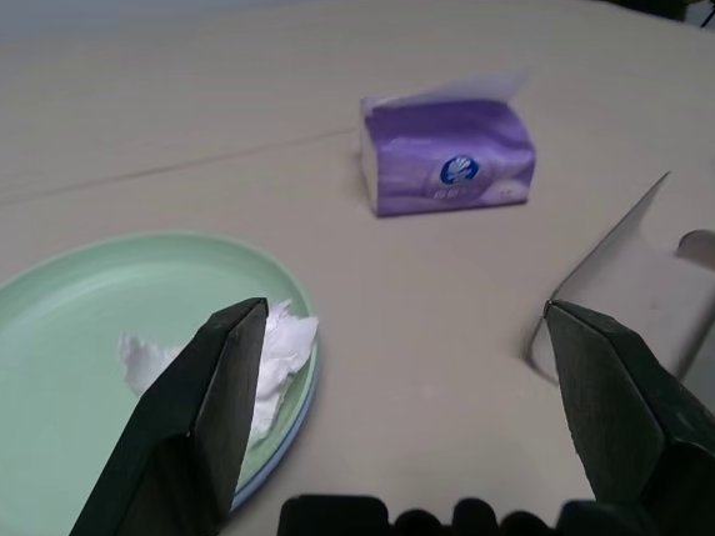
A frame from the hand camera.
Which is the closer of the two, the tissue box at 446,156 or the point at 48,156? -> The tissue box at 446,156.
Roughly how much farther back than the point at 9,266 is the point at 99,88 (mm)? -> 253 mm.
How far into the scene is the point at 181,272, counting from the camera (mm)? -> 288 mm.
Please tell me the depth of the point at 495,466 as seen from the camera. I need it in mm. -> 214 mm.
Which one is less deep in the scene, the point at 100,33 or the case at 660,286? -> The case at 660,286.
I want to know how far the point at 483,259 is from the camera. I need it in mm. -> 322 mm.
